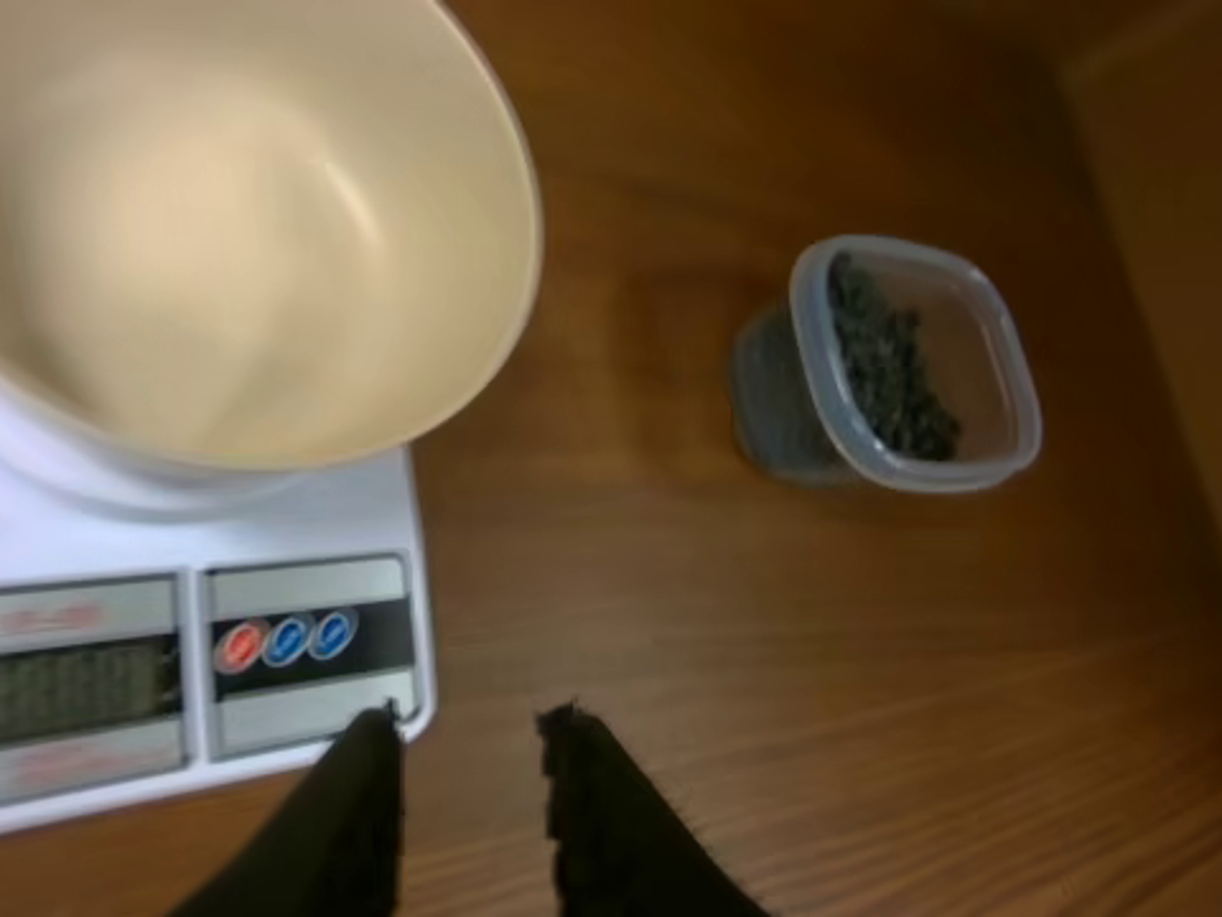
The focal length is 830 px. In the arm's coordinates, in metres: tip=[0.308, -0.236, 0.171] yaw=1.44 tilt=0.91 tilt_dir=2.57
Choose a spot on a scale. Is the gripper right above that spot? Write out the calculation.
Scale: pixel (141, 625)
Going straight down, the gripper lands at: (200, 748)
Offset right in the image ≈ -0.022 m
Offset up in the image ≈ 0.033 m
Image right, in the arm's axes = (cos(yaw), sin(yaw)) = (cos(1.44), sin(1.44)) = (0.130, 0.991)
Image up, in the arm's axes = (-sin(yaw), cos(yaw)) = (-0.991, 0.130)
Move = offset right × image right + offset up × image up = -0.022 × (0.130, 0.991) + 0.033 × (-0.991, 0.130) = (-0.036, -0.018) m
Target = tip + move = (0.308, -0.236) + (-0.036, -0.018) = (0.272, -0.254) m
Length of the move = √((-0.036)² + (-0.018)²) = 0.040 m
Lined up (within 0.02 m)? 0.040 ≥ 0.02, so no
